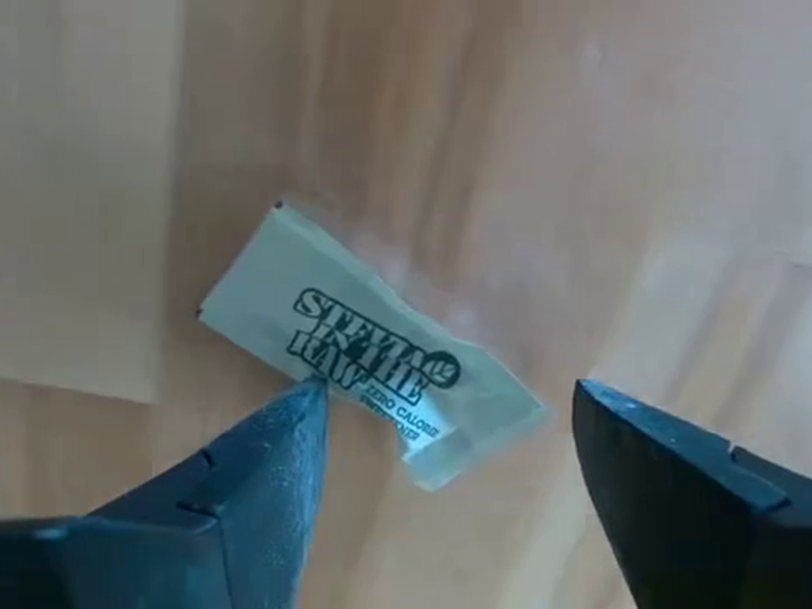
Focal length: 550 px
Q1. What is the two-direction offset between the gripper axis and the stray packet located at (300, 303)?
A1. Approximately 3.1 centimeters to the left and 2.0 centimeters up.

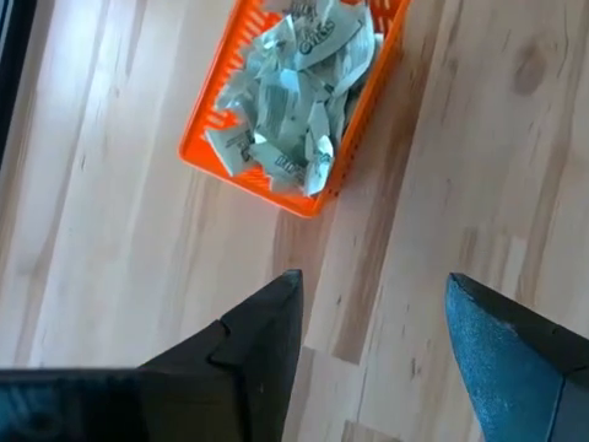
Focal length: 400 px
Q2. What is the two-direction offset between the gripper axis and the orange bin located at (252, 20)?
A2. Approximately 7.3 centimeters to the left and 9.4 centimeters up.

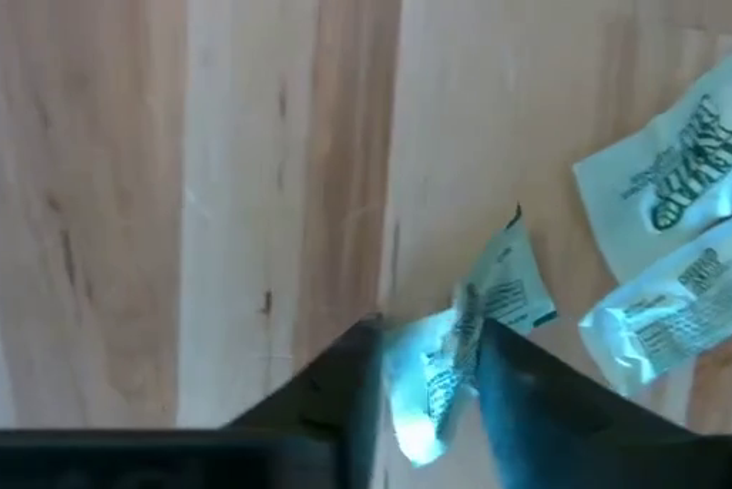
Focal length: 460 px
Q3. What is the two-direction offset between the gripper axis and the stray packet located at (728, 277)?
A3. Approximately 7.6 centimeters to the right and 1.1 centimeters up.

